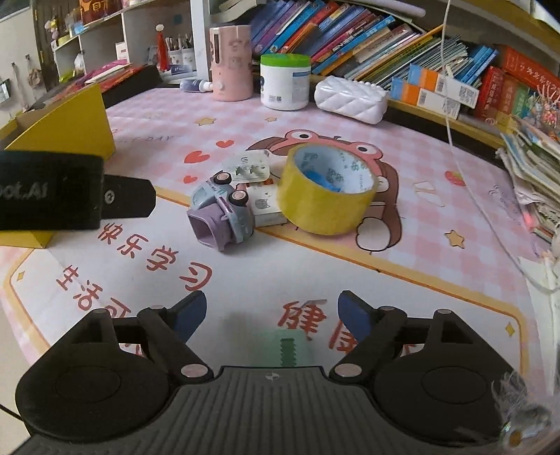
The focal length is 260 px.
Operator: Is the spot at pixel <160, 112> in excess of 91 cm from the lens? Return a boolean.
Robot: False
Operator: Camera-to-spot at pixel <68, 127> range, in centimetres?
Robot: 23.1 cm
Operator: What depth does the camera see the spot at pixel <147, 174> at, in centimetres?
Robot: 29.7 cm
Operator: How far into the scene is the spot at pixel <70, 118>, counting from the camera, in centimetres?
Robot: 23.1 cm
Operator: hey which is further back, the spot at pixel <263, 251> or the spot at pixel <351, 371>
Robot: The spot at pixel <263, 251>
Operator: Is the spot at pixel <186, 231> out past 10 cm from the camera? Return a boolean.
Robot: True
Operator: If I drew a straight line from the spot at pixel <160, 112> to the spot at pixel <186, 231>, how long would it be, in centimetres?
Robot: 36.8 cm
